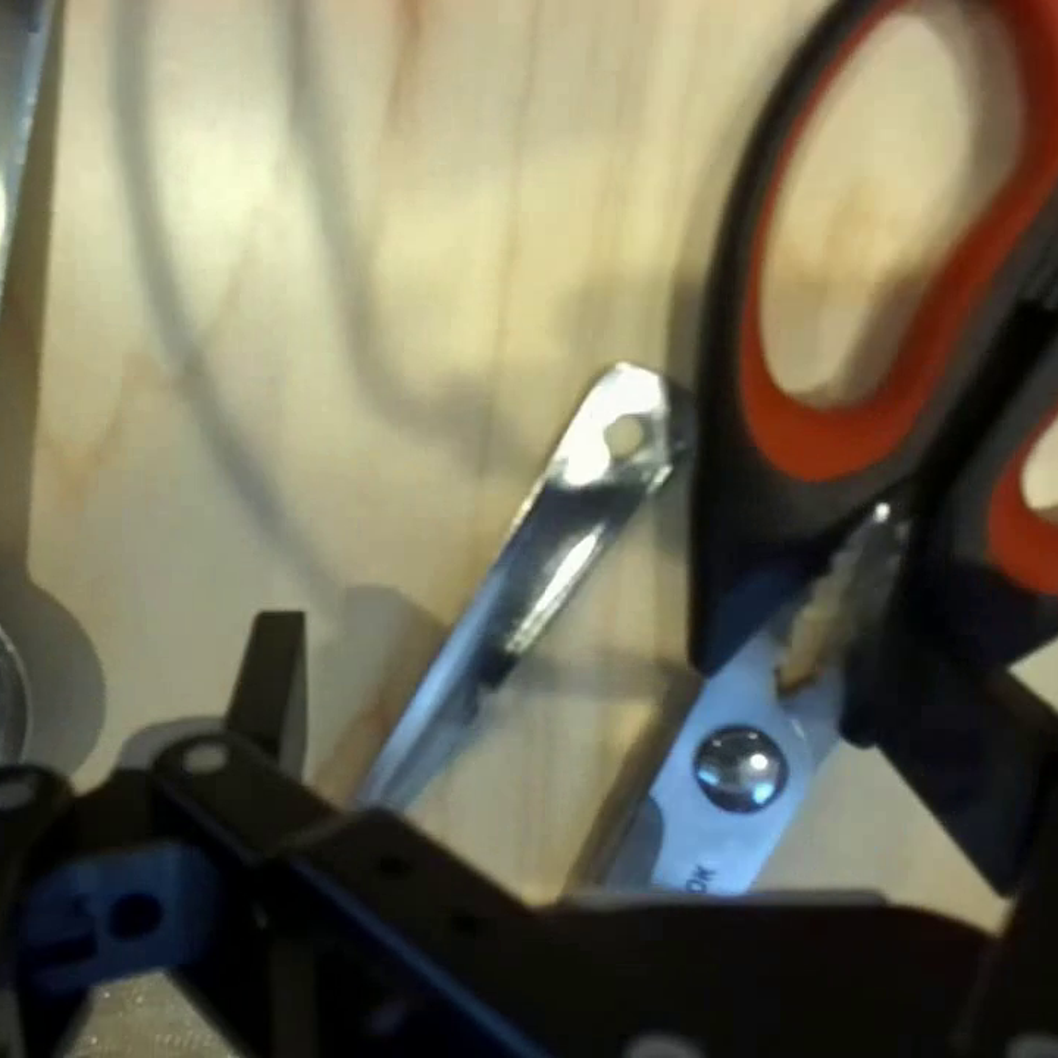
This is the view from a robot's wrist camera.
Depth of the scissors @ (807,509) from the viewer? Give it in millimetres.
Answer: 160 millimetres.
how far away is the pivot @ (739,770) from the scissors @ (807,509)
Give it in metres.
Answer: 0.051 metres.
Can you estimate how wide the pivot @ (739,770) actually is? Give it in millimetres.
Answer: 15 millimetres.
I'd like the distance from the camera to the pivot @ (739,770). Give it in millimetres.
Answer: 185 millimetres.
